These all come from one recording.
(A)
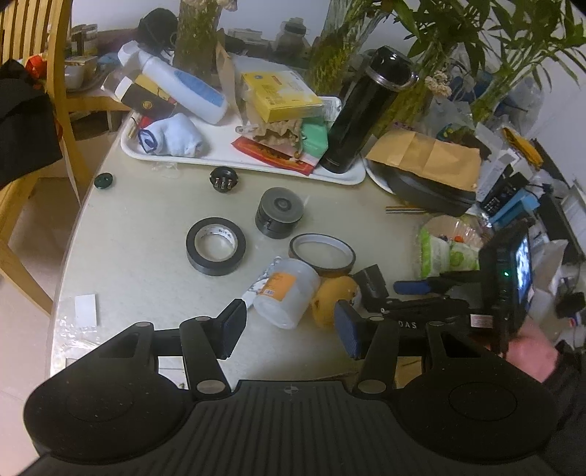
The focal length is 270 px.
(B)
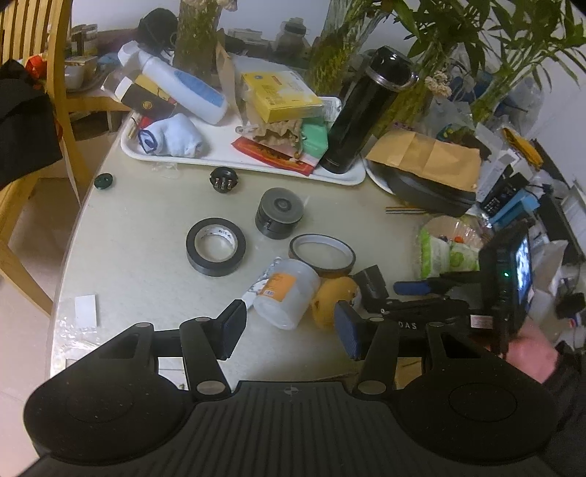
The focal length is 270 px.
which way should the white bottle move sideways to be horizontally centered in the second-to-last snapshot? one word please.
Right.
